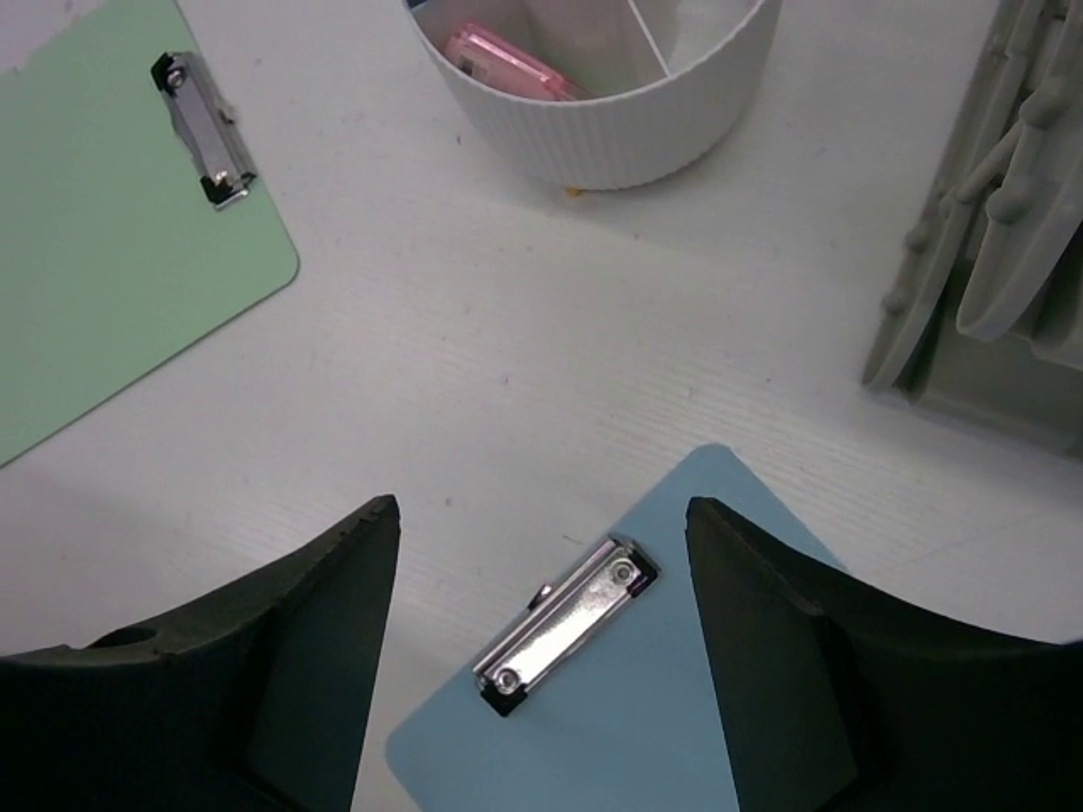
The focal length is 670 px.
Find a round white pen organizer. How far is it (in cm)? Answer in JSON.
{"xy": [652, 58], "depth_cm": 23.2}
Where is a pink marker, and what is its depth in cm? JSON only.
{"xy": [476, 49], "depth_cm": 25.7}
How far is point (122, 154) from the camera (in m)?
0.380
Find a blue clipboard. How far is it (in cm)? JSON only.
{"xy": [618, 735], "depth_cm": 29.1}
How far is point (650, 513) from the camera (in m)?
0.300
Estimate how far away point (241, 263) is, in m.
0.356
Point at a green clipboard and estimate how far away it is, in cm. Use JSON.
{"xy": [122, 266], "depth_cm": 37.1}
